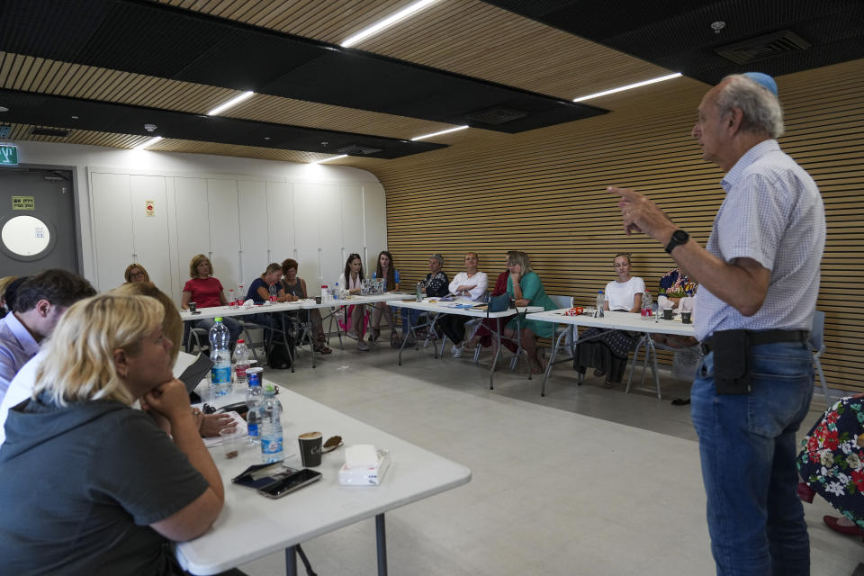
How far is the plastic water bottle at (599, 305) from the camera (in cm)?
543.8
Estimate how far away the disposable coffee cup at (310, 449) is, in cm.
179.5
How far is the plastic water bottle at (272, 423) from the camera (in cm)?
188.1
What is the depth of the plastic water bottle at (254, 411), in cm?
204.5
